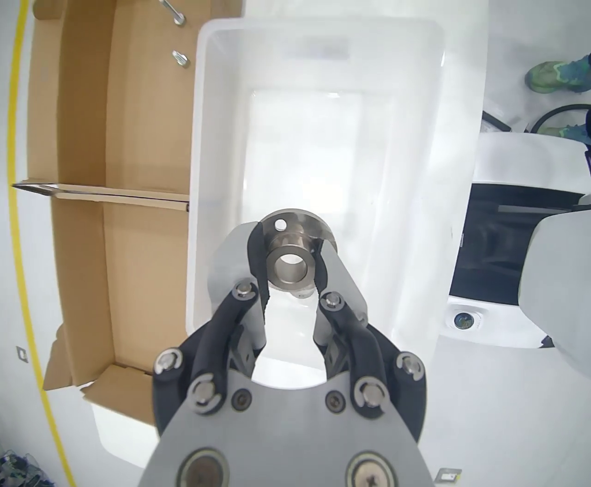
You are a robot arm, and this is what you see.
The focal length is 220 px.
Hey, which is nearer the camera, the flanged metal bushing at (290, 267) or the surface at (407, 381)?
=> the surface at (407, 381)
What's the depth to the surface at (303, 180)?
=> approximately 27.4 centimeters
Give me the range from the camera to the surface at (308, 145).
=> approximately 26.7 centimeters
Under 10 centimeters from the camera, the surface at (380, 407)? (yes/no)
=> yes
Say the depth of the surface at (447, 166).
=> approximately 24.3 centimeters
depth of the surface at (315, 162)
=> approximately 26.9 centimeters
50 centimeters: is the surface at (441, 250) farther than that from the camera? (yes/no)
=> no
